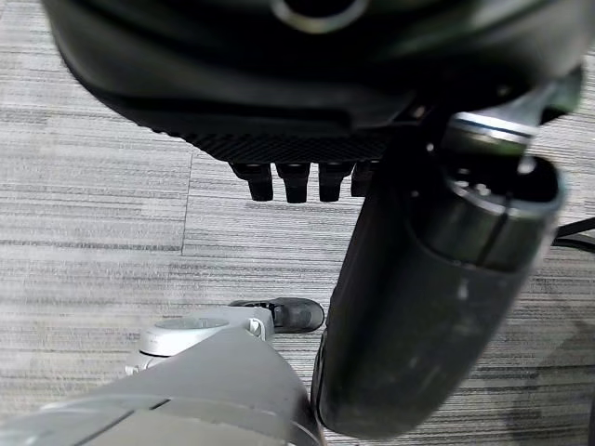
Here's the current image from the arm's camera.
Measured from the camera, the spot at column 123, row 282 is 55 cm away.
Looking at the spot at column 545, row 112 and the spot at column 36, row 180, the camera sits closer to the spot at column 545, row 112.
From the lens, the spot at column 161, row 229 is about 58 cm away.
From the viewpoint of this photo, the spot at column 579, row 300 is 64 cm away.
